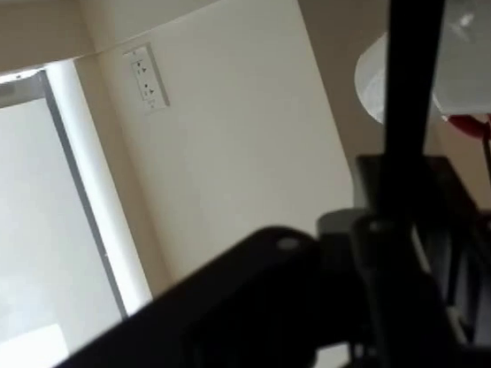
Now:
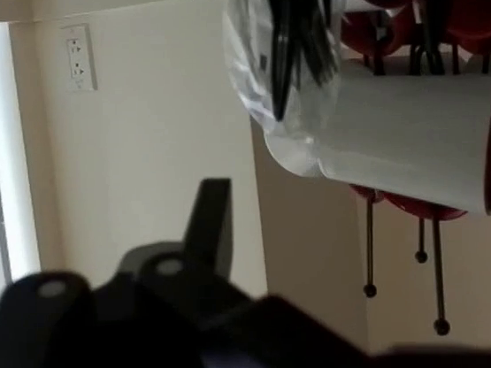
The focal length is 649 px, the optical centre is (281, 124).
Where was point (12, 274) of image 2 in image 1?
[126, 307]
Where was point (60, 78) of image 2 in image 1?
[131, 103]
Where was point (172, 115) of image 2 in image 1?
[249, 114]
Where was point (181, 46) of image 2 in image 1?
[244, 43]
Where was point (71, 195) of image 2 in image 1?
[164, 215]
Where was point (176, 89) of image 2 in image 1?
[247, 87]
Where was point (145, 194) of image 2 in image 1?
[237, 198]
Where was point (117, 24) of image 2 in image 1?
[176, 36]
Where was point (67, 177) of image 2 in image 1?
[157, 198]
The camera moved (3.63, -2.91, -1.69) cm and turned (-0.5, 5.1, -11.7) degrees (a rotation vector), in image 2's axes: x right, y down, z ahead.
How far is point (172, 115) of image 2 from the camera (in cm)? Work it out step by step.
In image 1: (249, 114)
Lens distortion: small
Corrected for the turn = (249, 114) rotated by (0.5, -5.1, 11.7) degrees = (194, 96)
Parallax in x = 194 − 172 = 22 px
Pixels from centre = 194 − 281 = -87 px
Depth = (focal length × move right − pixels from centre × move ahead) / parallax = (649 × 3.63 − (-87) × (-1.69)) / 22 = (2355.87 − 147.03) / 22 = 2208.84 / 22 = 100.4 cm
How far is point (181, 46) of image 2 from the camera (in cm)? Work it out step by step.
In image 1: (244, 43)
Lens distortion: small
Corrected for the turn = (244, 43) rotated by (0.5, -5.1, 11.7) degrees = (204, 25)
Parallax in x = 204 − 181 = 23 px
Pixels from centre = 204 − 281 = -77 px
Depth = (focal length × move right − pixels from centre × move ahead) / parallax = (649 × 3.63 − (-77) × (-1.69)) / 23 = (2355.87 − 130.13) / 23 = 2225.74 / 23 = 96.8 cm
